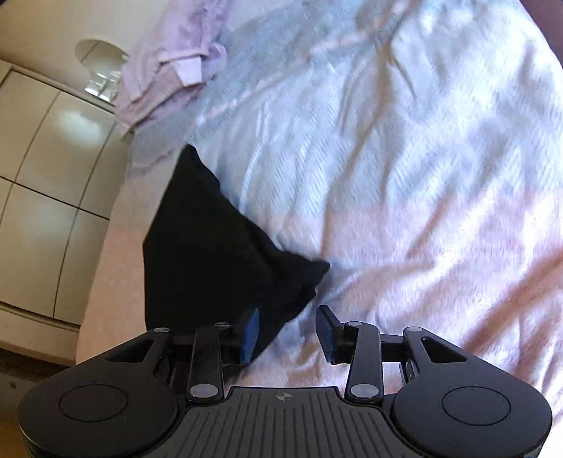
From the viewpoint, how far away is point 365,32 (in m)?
0.27

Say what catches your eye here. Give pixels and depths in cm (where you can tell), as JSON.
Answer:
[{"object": "blanket", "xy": [412, 175], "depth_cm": 19.4}, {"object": "black garment", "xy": [211, 249]}, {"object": "round mirror", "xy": [98, 54]}]

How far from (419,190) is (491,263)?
77 millimetres

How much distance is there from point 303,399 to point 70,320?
219.9 centimetres

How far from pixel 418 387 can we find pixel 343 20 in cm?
42.6

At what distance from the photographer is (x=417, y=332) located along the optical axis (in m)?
0.08

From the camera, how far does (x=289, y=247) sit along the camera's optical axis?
26.7 cm

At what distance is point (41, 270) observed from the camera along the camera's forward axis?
1358 mm

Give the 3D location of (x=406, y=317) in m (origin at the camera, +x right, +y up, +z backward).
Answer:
(0.087, -0.059, -0.167)

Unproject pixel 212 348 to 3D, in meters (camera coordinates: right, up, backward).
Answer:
(-0.021, -0.036, -0.076)

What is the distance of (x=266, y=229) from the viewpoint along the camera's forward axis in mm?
300

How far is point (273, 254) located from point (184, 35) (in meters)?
0.60

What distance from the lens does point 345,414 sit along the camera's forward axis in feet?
0.16

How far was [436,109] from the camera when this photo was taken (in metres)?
0.19

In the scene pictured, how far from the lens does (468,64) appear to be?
0.547ft

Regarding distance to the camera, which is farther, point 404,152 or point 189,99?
point 189,99

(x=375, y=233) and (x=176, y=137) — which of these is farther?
(x=176, y=137)

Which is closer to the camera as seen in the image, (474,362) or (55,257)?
(474,362)
